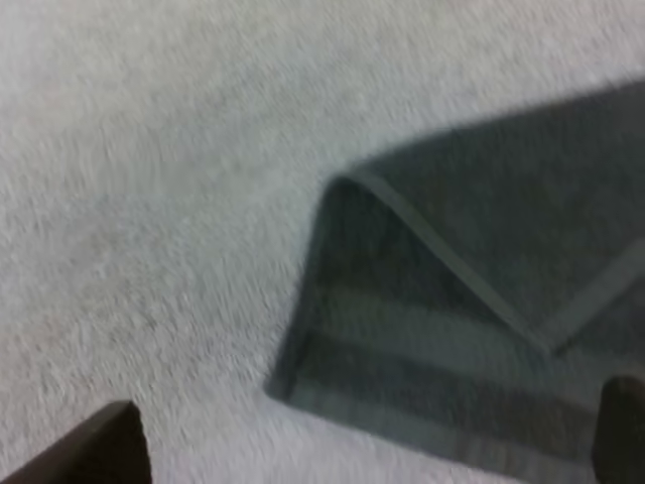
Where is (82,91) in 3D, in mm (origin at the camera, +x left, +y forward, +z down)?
(98, 239, -62)

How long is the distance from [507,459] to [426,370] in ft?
0.160

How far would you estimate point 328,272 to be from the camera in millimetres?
244

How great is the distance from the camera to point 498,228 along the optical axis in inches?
9.37

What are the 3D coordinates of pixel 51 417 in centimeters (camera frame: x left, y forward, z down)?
(11.9, 25.8, 6.9)

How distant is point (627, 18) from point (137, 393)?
23.9 centimetres

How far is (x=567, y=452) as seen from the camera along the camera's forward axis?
249mm

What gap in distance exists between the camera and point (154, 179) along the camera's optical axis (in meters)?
0.242

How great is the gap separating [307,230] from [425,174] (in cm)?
5.1

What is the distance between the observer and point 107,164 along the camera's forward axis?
0.795 feet

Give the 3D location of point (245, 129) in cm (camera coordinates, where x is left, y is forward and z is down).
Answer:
(3.5, 23.8, -4.8)

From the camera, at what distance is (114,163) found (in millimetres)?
242

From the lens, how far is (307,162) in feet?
0.782

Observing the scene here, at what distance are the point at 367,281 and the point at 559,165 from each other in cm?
8.5

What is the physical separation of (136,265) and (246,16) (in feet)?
0.347

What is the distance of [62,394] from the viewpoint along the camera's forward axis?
10.11 inches

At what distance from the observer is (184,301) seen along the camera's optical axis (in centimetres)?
24.9

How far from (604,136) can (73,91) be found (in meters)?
0.203
